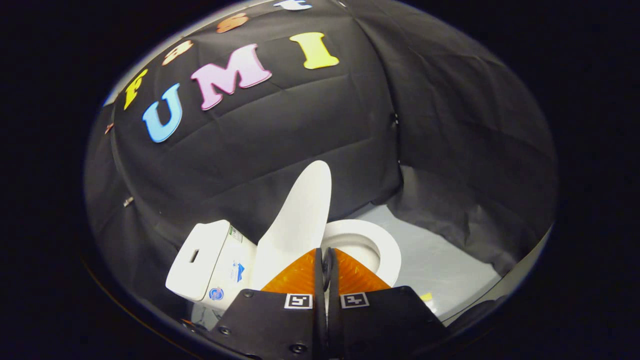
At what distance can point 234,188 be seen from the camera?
2.513 ft

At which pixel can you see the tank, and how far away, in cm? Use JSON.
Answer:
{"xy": [200, 260], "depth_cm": 31.4}

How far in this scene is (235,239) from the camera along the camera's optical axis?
454 mm

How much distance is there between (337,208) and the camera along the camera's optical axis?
0.977m

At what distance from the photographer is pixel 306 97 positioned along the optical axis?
23.88 inches

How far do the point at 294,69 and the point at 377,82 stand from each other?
399 mm

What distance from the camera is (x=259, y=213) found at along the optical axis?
87.6 centimetres

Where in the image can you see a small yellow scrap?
(425,296)

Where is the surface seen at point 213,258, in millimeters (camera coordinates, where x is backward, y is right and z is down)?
(-322, -298, 221)

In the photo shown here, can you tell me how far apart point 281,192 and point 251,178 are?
0.178 metres

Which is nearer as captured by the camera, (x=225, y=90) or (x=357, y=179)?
(x=225, y=90)

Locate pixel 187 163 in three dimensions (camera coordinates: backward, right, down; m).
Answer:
(-0.637, -0.728, -0.141)

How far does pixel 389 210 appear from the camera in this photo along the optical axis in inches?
42.85

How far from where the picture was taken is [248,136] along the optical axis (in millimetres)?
648

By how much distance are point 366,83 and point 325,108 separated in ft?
0.832

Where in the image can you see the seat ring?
(388, 250)

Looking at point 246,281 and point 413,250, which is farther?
point 413,250

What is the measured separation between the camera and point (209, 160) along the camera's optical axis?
661 millimetres

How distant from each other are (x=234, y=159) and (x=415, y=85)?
932 mm

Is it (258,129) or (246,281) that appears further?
(258,129)
